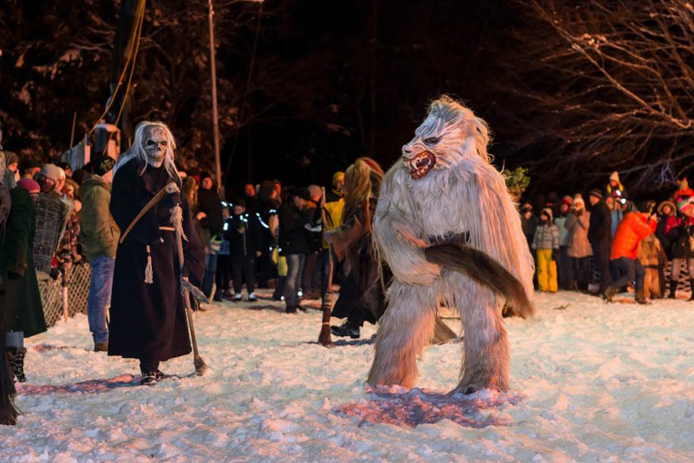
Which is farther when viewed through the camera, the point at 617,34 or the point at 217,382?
the point at 617,34

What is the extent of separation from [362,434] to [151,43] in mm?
23805

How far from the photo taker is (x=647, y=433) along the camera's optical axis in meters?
6.57

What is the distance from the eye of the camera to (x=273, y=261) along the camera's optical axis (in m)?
18.1

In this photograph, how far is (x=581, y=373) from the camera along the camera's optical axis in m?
8.91

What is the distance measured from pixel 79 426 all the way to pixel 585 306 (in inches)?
443

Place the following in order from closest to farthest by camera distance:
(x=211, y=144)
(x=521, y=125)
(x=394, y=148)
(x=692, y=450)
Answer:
(x=692, y=450) → (x=521, y=125) → (x=211, y=144) → (x=394, y=148)

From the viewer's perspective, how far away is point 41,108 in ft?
92.5

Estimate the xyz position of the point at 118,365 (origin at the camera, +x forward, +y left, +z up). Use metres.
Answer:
(9.75, 2.12, -1.24)

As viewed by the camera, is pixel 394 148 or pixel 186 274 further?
pixel 394 148

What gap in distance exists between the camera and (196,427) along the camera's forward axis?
654 centimetres

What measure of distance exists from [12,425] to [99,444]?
88 cm

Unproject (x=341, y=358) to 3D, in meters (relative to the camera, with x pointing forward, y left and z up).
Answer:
(9.98, 0.05, -1.20)

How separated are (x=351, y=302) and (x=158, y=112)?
19139 mm

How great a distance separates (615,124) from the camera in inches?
848

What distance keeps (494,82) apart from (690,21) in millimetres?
6109

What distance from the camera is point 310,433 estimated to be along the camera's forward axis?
6.30 metres

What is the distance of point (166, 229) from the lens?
869 centimetres

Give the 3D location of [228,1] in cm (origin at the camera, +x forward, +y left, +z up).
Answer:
(2903, 327, 634)

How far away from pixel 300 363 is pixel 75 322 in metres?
4.85

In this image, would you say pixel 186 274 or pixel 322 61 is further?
pixel 322 61

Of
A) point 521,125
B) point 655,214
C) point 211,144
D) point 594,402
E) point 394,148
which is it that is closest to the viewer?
point 594,402

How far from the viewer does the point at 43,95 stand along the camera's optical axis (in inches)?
1115
